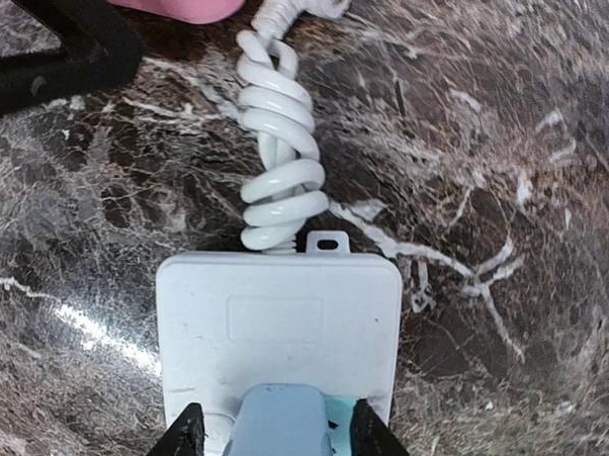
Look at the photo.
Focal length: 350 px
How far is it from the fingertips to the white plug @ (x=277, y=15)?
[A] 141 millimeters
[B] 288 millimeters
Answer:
A
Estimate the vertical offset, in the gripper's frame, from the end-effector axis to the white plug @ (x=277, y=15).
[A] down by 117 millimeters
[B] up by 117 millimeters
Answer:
B
